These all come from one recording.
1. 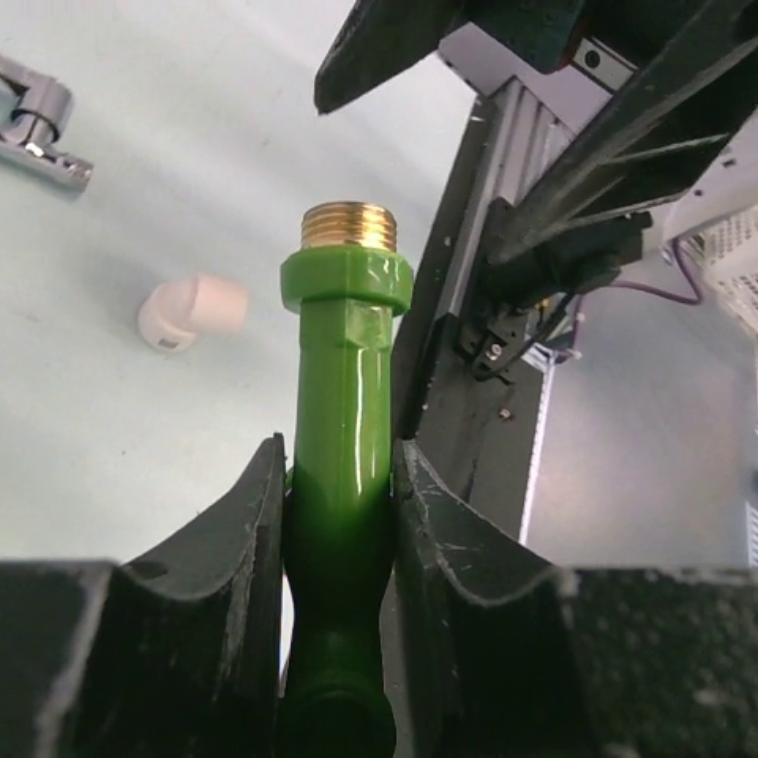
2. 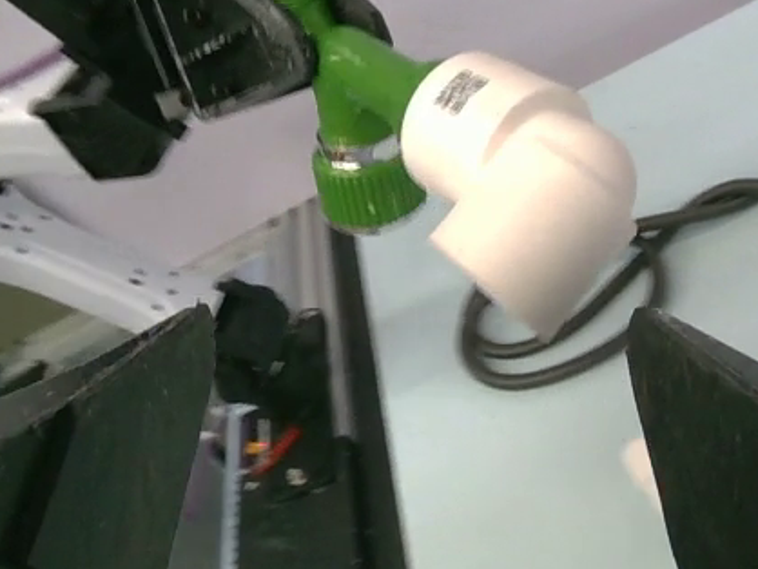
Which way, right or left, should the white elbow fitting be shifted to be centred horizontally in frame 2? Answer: left
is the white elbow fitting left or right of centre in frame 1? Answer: left
